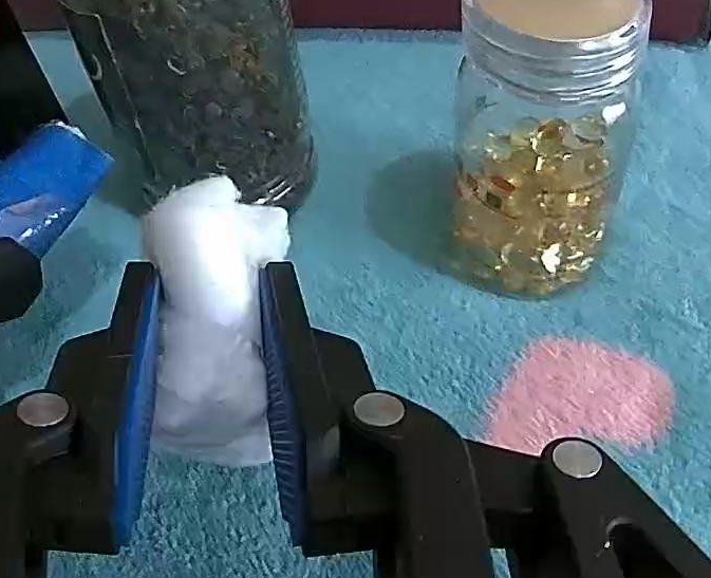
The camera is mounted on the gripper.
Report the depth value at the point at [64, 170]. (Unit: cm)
13.5 cm.
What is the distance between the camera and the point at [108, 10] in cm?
12.6 cm.
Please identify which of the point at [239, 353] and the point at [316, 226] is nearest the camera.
The point at [239, 353].
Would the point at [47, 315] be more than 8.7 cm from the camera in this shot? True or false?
True.
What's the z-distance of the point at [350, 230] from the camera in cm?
18.8 cm.
